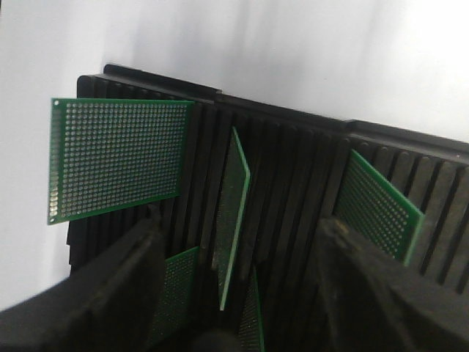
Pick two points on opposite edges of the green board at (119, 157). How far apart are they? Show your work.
Physical span ≈ 5.8 cm
Opposite edges: (118, 208), (121, 100)
Span in pixels = √((121 − 118)² + (208 − 100)²) = 108 px
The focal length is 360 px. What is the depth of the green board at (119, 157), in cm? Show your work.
Distance = focal length × physical span ÷ span in pixels = 360 × 5.8 ÷ 108 = 19.3 cm
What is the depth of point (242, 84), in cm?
23.3
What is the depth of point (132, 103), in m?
0.18
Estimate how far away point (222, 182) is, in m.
0.21
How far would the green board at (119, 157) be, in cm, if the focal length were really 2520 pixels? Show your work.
Distance = focal length × physical span ÷ span in pixels = 2520 × 5.8 ÷ 108 = 135.3 cm
